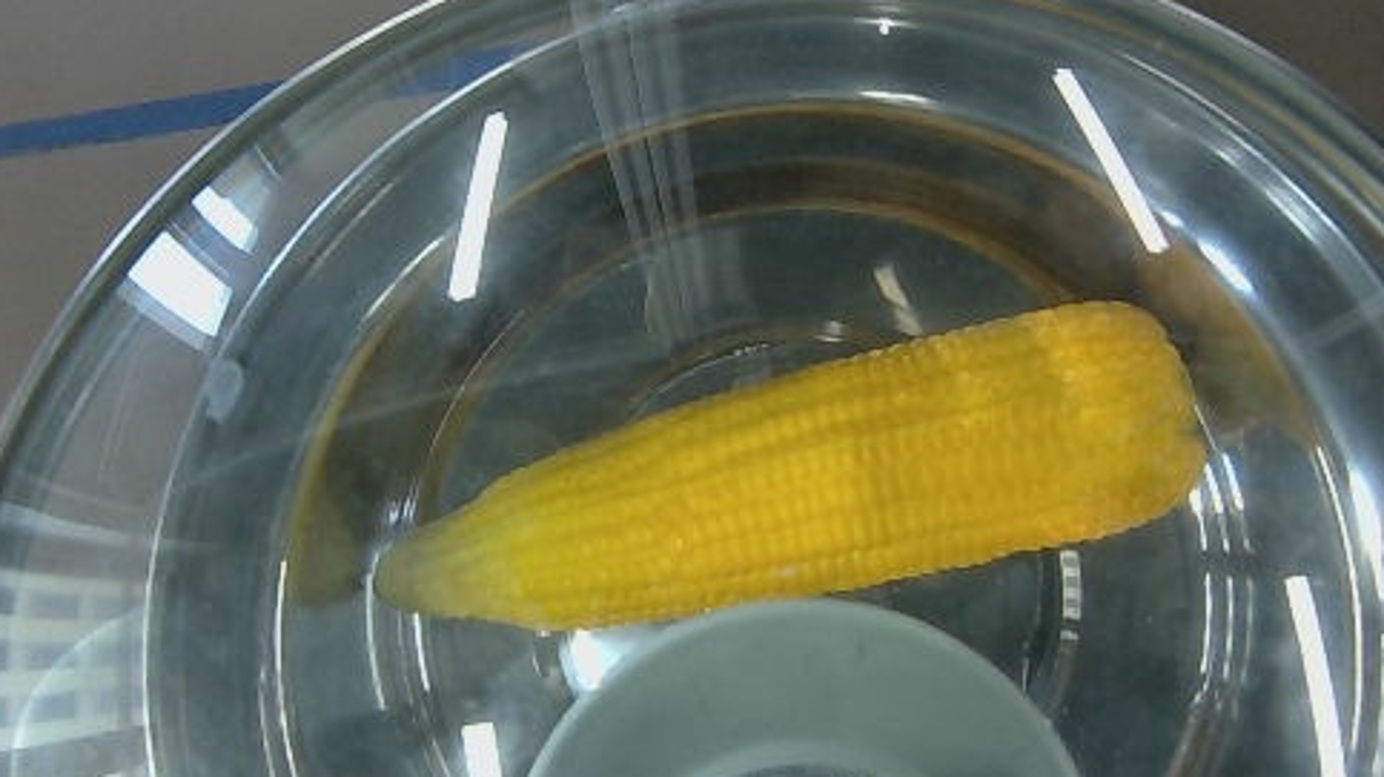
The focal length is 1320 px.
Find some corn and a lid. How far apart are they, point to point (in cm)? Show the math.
Corn: at (1027, 434), depth ≈ 26.4 cm
Lid: at (631, 179), depth ≈ 24.6 cm
Difference in the image plane ≈ 9.2 cm
Depth difference = 26.4 - 24.6 = 1.8 cm
Distance = √(difference in the image plane² + depth difference²) = √(9.2² + 1.8²) = 9.4 cm
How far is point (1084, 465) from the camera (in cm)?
26.4
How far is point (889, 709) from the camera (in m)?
0.156
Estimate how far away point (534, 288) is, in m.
0.259
